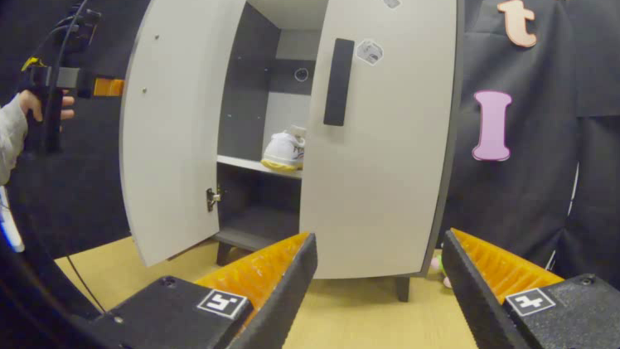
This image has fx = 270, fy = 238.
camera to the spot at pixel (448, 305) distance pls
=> 49.3 centimetres
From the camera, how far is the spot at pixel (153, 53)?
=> 33.2 centimetres
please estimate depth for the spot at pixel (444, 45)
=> 38.4 centimetres
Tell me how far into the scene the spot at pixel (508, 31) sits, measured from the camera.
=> 73.0 centimetres
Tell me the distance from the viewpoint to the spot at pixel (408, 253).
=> 47.4 centimetres
